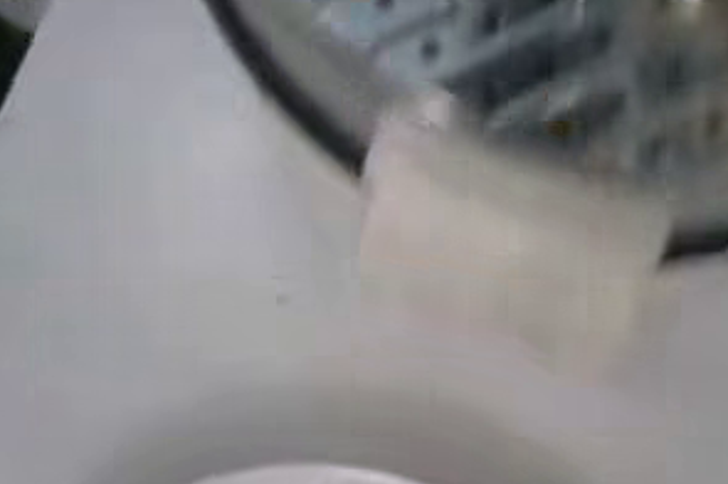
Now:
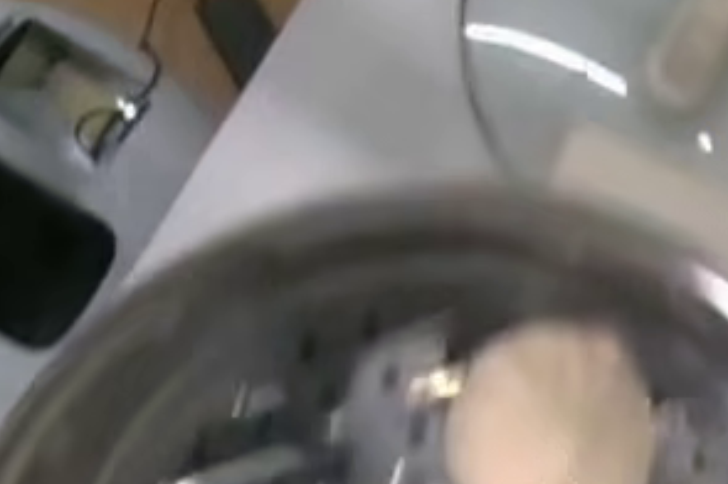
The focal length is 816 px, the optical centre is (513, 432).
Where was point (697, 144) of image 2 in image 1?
out of view
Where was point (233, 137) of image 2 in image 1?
out of view
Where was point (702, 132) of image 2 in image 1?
out of view
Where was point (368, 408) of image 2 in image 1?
out of view
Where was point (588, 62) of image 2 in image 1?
out of view
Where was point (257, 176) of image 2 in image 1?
out of view
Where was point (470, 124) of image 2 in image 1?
out of view
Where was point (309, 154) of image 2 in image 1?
out of view
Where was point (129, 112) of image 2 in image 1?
out of view
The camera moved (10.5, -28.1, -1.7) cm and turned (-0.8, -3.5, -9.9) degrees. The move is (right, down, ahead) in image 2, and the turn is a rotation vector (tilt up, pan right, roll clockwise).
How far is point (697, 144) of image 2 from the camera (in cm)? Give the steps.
Same point in image 1: out of view, so can't triangulate
Depth ≈ 48.1 cm
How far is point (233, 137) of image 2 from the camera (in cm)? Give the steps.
Same point in image 1: out of view, so can't triangulate
Depth ≈ 45.3 cm
